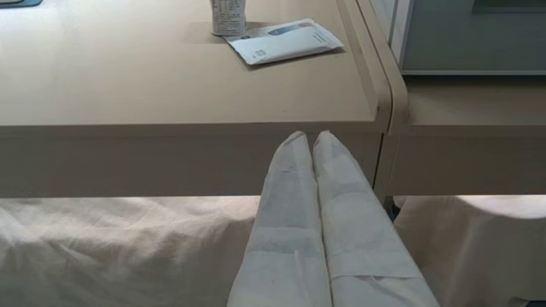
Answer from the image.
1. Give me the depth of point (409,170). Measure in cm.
51.3 centimetres
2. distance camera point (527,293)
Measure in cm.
79.4 centimetres
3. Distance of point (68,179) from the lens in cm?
50.3 centimetres
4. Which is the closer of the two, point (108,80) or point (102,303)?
point (108,80)
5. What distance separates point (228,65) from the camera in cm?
55.3 centimetres
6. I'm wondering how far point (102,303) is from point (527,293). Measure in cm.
70.4 centimetres
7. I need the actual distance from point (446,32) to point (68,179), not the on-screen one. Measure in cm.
41.4 centimetres
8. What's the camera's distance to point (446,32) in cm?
48.7 centimetres
